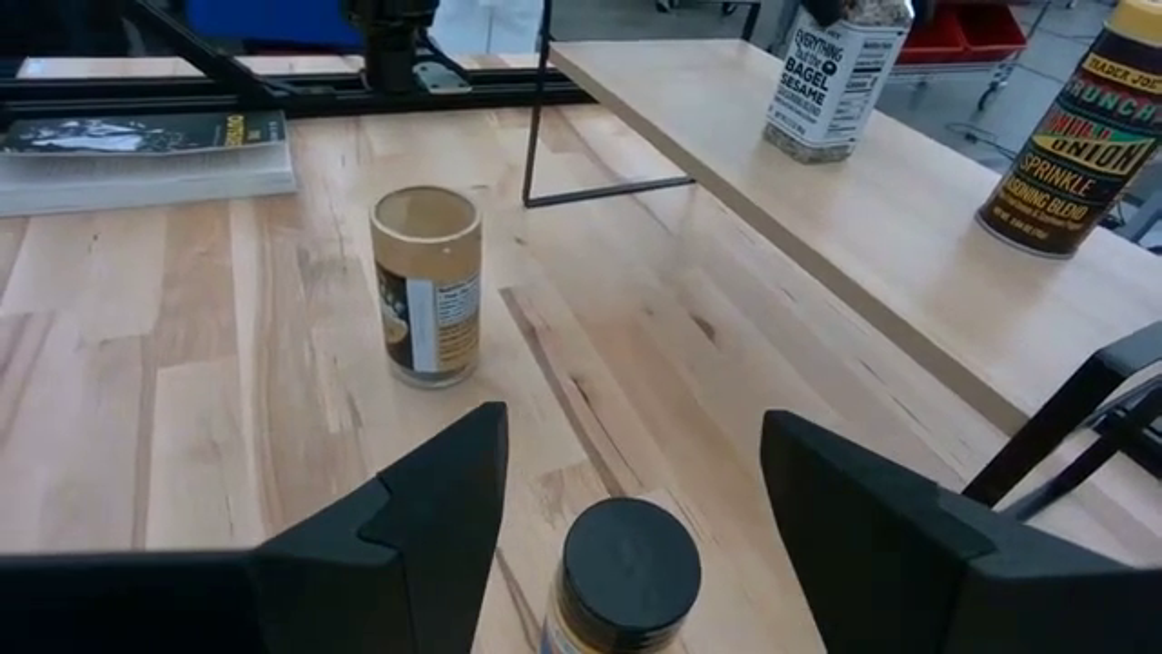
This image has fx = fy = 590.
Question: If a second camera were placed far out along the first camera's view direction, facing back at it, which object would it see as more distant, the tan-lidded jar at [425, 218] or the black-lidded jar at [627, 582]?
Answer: the black-lidded jar

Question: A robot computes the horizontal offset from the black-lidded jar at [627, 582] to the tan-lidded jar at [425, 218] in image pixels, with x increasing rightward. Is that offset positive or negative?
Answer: negative

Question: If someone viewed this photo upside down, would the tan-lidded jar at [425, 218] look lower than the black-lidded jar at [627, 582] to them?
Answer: yes

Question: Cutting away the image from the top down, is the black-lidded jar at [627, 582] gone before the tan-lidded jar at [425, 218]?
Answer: no

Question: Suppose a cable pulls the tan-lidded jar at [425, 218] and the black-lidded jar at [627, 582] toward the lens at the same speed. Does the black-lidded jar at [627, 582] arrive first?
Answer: yes

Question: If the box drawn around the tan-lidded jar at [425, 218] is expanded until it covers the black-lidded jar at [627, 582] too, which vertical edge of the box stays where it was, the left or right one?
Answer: left

